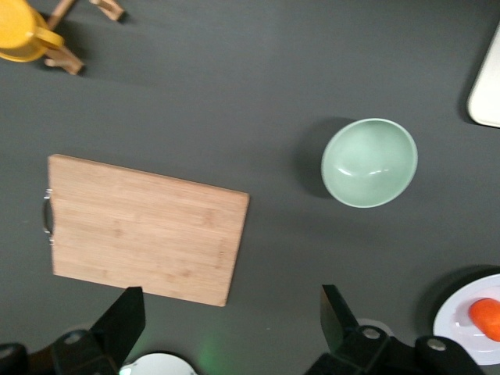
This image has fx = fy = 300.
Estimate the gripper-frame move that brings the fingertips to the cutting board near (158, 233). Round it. It's 15 centimeters to the left, 5 centimeters down and 36 centimeters forward.
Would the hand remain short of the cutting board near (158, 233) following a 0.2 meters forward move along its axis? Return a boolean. true
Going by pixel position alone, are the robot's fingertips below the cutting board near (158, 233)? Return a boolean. True.
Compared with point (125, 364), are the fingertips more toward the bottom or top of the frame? The fingertips are closer to the top edge than point (125, 364).
